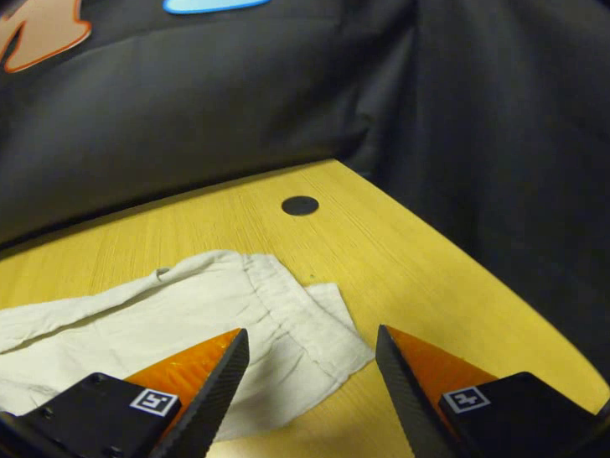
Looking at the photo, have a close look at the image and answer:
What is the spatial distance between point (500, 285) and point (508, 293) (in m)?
0.014

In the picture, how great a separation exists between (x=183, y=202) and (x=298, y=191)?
19.3 centimetres

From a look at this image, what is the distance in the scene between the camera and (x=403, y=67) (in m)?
0.478

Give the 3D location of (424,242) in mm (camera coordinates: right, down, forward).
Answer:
(147, 20, 306)

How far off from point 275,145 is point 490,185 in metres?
0.492

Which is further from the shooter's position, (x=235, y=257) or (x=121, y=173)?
(x=121, y=173)

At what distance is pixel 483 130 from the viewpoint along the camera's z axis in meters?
0.484

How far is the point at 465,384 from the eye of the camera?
0.236 feet

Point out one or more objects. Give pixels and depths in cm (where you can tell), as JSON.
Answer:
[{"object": "trousers", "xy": [176, 325], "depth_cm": 20.0}, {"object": "gathered band", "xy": [285, 308]}]

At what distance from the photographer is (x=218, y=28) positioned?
10.04 inches

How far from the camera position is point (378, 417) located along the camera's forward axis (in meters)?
0.132

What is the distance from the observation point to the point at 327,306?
0.215 m

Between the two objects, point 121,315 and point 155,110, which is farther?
point 155,110

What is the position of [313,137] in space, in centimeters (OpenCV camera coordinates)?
(1.6, -19.4, 47.2)

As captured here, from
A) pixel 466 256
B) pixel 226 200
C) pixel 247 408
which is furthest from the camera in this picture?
pixel 226 200

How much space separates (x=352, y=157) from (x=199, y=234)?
383 mm

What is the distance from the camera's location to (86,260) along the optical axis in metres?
0.276

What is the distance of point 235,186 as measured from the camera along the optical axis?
0.454 metres
